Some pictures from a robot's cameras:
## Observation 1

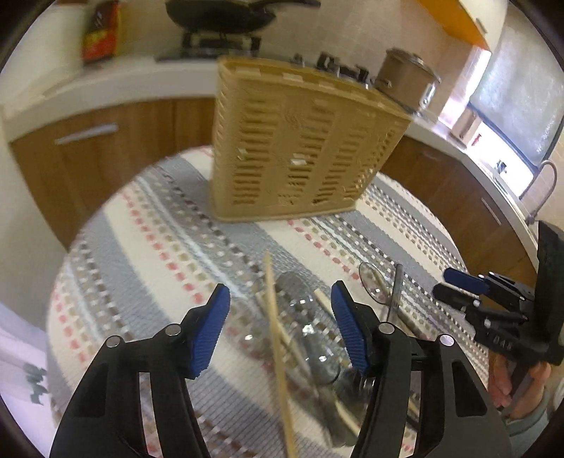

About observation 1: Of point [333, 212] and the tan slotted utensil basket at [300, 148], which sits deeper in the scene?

point [333, 212]

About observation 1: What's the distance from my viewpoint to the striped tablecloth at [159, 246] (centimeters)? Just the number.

17.8

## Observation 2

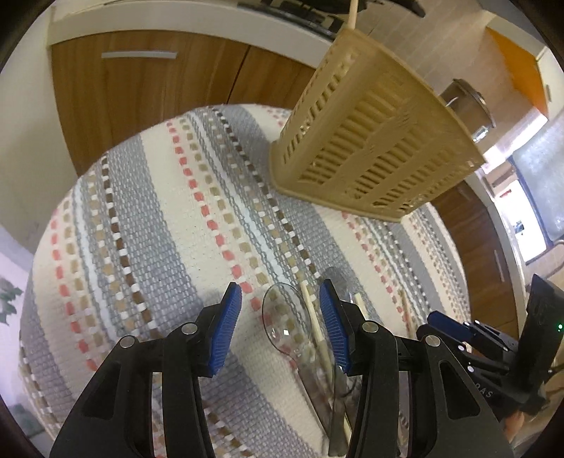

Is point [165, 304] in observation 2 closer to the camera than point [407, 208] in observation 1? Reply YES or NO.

YES

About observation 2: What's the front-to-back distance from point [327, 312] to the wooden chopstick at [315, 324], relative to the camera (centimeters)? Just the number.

5.3

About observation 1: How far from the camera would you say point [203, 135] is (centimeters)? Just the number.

35.2

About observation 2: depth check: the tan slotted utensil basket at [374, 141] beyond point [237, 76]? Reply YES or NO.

NO

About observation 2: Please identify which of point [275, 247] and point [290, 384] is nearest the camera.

point [290, 384]

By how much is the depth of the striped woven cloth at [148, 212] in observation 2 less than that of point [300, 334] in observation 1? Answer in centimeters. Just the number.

3.1

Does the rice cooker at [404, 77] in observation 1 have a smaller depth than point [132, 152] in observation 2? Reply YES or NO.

NO

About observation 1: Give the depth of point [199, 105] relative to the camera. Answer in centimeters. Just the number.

29.6

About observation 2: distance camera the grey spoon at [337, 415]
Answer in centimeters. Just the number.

12.2

